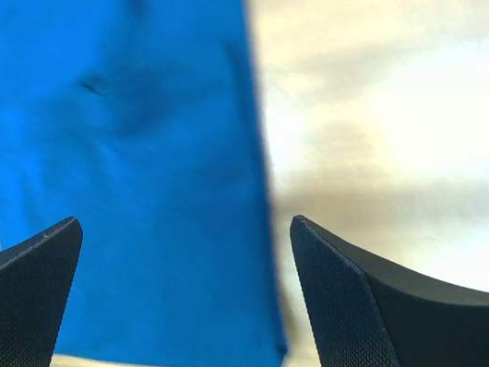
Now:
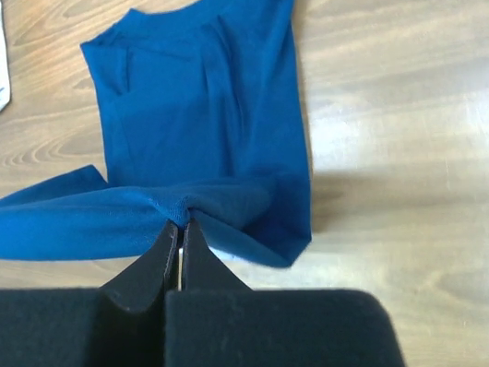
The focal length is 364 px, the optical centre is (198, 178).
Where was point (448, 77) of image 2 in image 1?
[438, 50]
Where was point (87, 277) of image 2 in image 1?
out of view
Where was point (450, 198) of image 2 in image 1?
[441, 212]
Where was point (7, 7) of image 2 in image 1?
out of view
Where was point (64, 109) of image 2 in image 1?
out of view
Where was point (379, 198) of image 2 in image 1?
[349, 214]
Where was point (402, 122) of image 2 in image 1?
[378, 111]
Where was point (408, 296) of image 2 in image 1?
hidden
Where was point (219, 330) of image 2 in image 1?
on the gripper
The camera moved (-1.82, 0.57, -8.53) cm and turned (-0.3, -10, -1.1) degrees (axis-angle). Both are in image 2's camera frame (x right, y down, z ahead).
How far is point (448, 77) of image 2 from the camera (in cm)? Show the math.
Match in image 1: (438, 50)
Lens distortion: small
Without the rotation = (438, 50) rotated by (0.3, 10, 1.1) degrees = (546, 34)
Disparity in x = 546 - 448 = 98 px
Pixels from centre = 546 - 198 = 348 px
Depth = (focal length * move right - pixels from centre * move ahead) / disparity = (364 * (-1.82) - 348 * (-8.53)) / 98 = (-662.48 - (-2968.44)) / 98 = 2305.96 / 98 = 23.5 cm
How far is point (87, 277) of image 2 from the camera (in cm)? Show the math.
Match in image 1: out of view, so can't triangulate
Depth ≈ 47.1 cm
